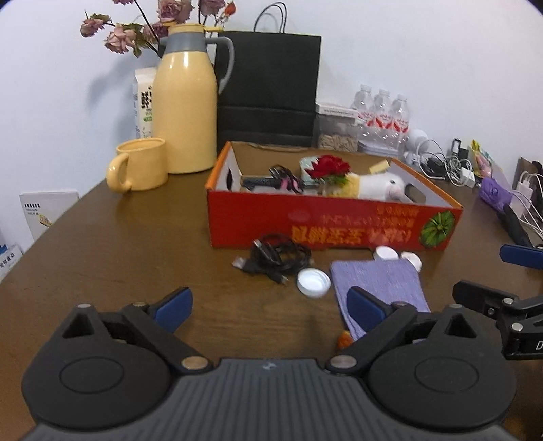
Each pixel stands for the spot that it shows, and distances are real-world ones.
Between the spot at pixel (x=336, y=333) and the spot at pixel (x=164, y=251), the distance is 202 millimeters.
The spot at pixel (x=336, y=333) sits 192 millimeters from the camera.
Of the spot at pixel (x=164, y=251) and the spot at pixel (x=70, y=121), the camera is farther from the spot at pixel (x=70, y=121).
distance from the spot at pixel (x=361, y=68) to the spot at pixel (x=454, y=125) is roughly 415 millimeters
Measured point to point, the spot at pixel (x=440, y=162) and the spot at pixel (x=311, y=110) are 485 millimeters apart.
